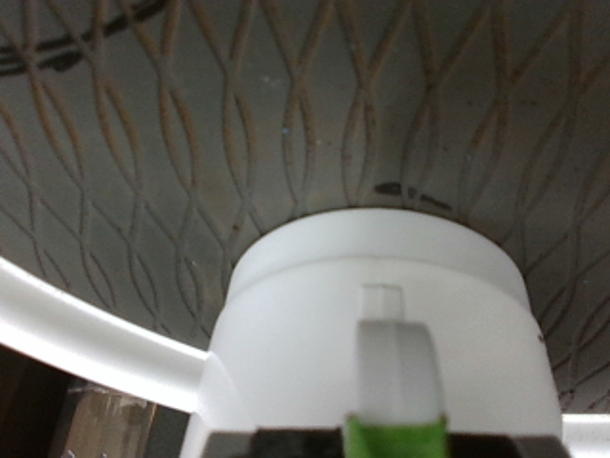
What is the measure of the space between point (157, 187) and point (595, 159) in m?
0.075

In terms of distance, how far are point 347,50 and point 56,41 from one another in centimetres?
4.2

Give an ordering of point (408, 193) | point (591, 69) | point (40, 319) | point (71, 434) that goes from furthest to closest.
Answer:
1. point (71, 434)
2. point (40, 319)
3. point (408, 193)
4. point (591, 69)

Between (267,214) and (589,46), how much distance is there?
0.196 feet

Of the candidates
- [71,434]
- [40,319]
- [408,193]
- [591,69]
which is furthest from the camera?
[71,434]

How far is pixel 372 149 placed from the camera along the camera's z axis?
0.096 m

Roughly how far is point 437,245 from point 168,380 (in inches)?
3.28

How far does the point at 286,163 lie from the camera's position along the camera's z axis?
0.100 metres

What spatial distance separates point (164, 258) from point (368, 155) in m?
0.052

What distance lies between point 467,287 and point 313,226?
0.096ft

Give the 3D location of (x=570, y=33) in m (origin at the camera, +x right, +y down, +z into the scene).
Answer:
(0.034, -0.026, 0.077)

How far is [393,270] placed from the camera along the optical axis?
98 millimetres

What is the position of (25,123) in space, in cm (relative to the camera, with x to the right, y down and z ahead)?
(-4.8, -1.7, 9.7)

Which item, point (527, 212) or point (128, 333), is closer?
point (527, 212)

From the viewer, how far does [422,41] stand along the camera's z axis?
0.080m

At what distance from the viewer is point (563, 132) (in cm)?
9.0

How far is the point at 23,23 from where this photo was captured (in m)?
0.083

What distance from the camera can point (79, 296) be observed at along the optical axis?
13.7 cm

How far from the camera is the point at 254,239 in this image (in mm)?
116

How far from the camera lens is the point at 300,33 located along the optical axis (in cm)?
8.0

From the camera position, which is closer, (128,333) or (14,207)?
(14,207)

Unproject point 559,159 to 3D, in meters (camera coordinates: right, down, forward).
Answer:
(0.039, -0.011, 0.094)
